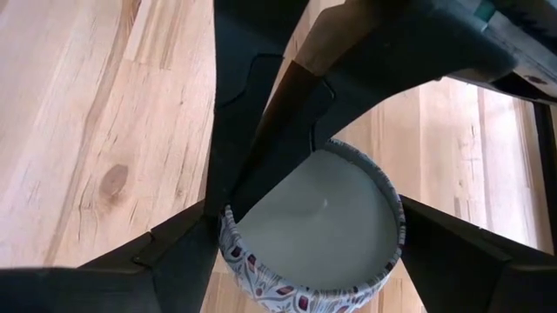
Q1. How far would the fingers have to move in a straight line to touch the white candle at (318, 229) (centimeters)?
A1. 1.8

